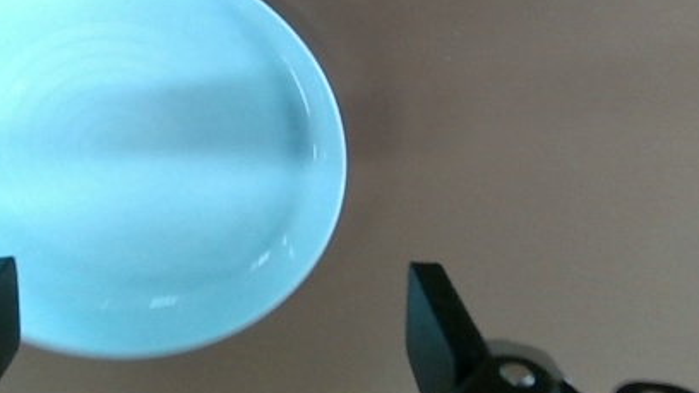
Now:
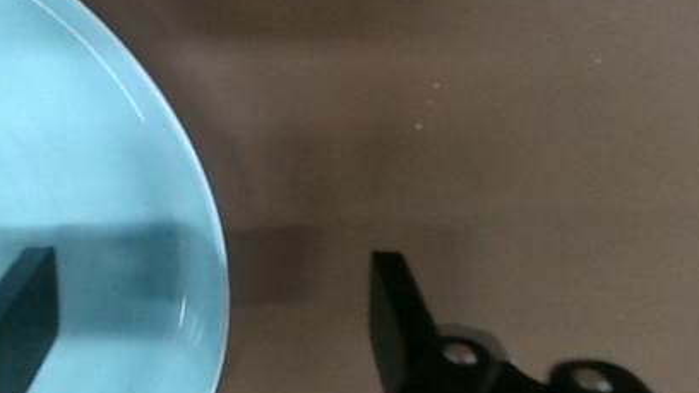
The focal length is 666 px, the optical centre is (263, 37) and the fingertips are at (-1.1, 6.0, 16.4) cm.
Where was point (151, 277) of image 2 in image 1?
[296, 140]
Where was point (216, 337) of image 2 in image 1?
[338, 167]
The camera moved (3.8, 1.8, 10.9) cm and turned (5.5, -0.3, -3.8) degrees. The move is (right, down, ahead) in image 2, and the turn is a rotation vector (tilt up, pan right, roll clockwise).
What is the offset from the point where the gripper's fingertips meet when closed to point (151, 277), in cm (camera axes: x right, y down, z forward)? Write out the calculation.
In image 1: (296, 140)
Lens distortion: small
With the camera's turn undone = (296, 140) rotated by (-5.5, 0.3, 3.8) degrees = (291, 209)
Shift in x = 291 - 151 = 140 px
Pixels from centre = 291 - 263 = 28 px
Depth = (focal length * move right - pixels from centre * move ahead) / shift = (666 * 3.8 - 28 * 10.9) / 140 = (2530.8 - 305.2) / 140 = 2225.6 / 140 = 15.9 cm
Right of the camera = (x - centre x) * depth / focal length = (151 - 263) * 15.9 / 666 = -2.7 cm
Down from the camera = (y - centre y) * depth / focal length = (277 - 37) * 15.9 / 666 = 5.7 cm
Offset = (right, down, depth) - fingertips = (-2.7, 5.7, 15.9) - (-1.1, 6.0, 16.4) = (-1.6, -0.3, -0.5) cm
Between the fingers? yes
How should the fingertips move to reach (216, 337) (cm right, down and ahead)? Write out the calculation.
In image 1: (338, 167)
Lens distortion: small
With the camera's turn undone = (338, 167) rotated by (-5.5, 0.3, 3.8) degrees = (332, 240)
Shift in x = 332 - 216 = 116 px
Pixels from centre = 332 - 263 = 69 px
Depth = (focal length * move right - pixels from centre * move ahead) / shift = (666 * 3.8 - 69 * 10.9) / 116 = (2530.8 - 752.1) / 116 = 1778.7 / 116 = 15.3 cm
Right of the camera = (x - centre x) * depth / focal length = (216 - 263) * 15.3 / 666 = -1.1 cm
Down from the camera = (y - centre y) * depth / focal length = (337 - 37) * 15.3 / 666 = 6.9 cm
Offset = (right, down, depth) - fingertips = (-1.1, 6.9, 15.3) - (-1.1, 6.0, 16.4) = (0.0, 0.9, -1.1) cm
Between the fingers? yes
